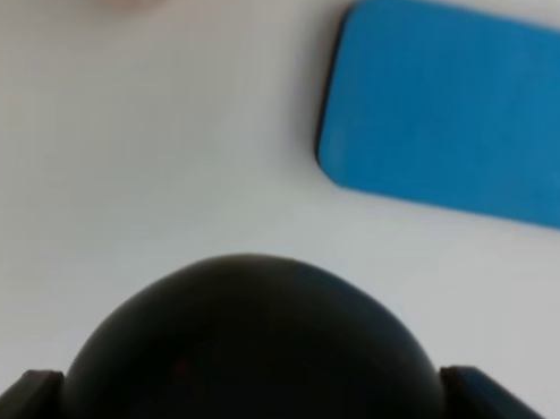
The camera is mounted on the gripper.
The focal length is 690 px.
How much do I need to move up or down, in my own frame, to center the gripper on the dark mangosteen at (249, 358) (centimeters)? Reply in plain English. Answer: Roughly 2.9 centimetres up.
